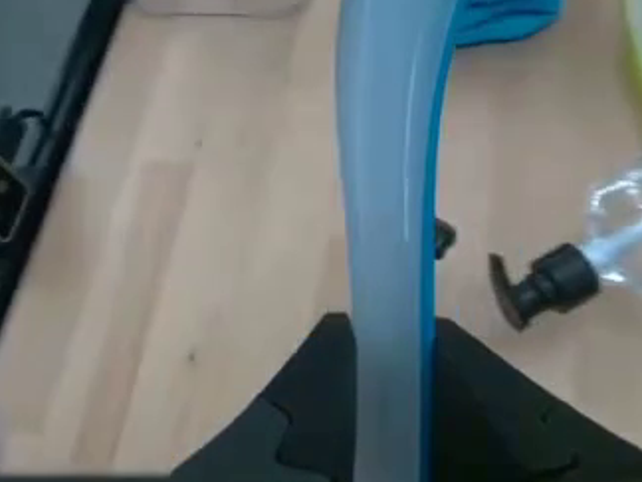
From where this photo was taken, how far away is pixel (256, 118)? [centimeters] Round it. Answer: 45
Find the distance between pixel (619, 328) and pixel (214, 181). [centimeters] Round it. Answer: 26
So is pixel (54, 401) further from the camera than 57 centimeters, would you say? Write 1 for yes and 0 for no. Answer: 0
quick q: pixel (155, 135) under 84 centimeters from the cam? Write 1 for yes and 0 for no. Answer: 1
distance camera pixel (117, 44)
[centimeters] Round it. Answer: 50
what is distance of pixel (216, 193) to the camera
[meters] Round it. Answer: 0.42
